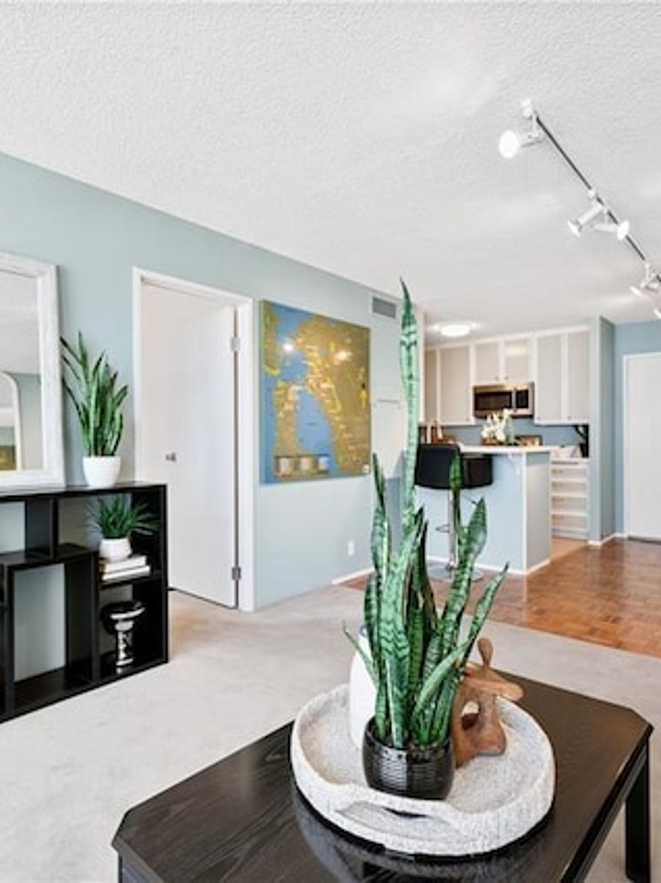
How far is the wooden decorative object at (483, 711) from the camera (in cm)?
110.4
